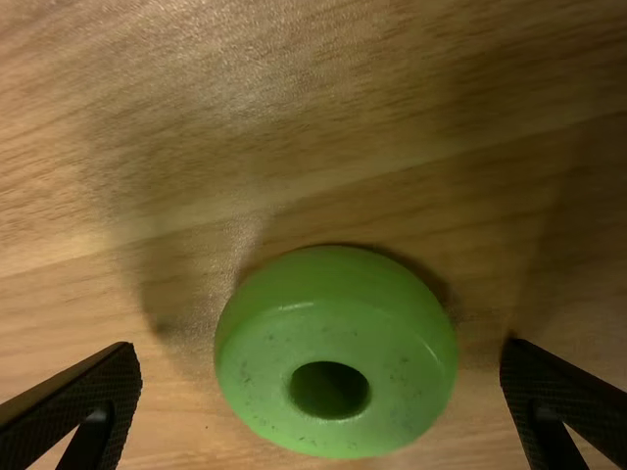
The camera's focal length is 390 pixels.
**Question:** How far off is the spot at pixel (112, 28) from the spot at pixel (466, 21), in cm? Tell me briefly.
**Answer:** Close to 6.0 cm.

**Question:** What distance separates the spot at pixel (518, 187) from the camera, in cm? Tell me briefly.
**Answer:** Depth: 7.4 cm.

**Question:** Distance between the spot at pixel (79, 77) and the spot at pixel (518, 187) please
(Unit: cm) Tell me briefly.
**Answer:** Roughly 8.6 cm.

